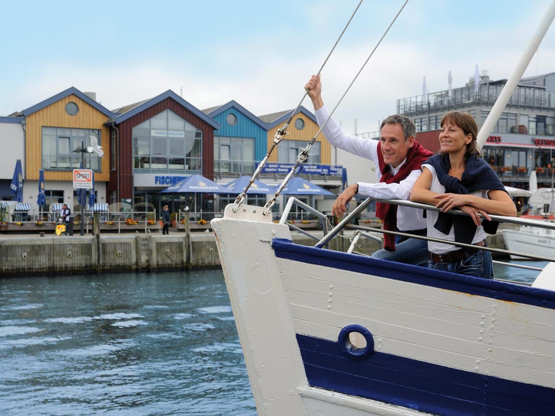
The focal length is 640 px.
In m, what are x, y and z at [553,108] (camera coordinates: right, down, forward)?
(22.86, -8.20, 52.83)

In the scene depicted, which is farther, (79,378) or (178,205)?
(178,205)

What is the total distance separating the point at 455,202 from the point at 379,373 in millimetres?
1108

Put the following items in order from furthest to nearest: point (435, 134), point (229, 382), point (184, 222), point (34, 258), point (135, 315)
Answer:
point (435, 134)
point (184, 222)
point (34, 258)
point (135, 315)
point (229, 382)

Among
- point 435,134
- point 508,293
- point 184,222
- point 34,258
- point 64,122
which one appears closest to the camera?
point 508,293

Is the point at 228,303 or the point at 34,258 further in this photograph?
the point at 34,258

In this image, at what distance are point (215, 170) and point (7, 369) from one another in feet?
96.8

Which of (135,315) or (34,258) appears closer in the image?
(135,315)

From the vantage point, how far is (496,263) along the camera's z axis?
4.65m

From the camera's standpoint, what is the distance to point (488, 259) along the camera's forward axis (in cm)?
388

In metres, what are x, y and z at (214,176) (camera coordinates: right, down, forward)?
(-3.79, -1.88, 38.86)

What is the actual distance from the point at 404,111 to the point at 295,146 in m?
15.4

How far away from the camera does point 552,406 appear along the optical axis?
142 inches

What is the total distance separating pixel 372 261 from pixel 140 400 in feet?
20.3

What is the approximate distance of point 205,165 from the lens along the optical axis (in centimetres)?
3809

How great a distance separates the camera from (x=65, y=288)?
19.1 m

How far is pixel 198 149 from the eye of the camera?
3794 centimetres

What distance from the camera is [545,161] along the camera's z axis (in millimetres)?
50859

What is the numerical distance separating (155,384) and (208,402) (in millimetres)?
1198

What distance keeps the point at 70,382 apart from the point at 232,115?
32.2 m

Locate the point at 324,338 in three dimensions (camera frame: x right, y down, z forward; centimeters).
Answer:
(28, 77, 380)

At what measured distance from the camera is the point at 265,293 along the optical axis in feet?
12.5

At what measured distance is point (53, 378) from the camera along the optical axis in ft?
32.5
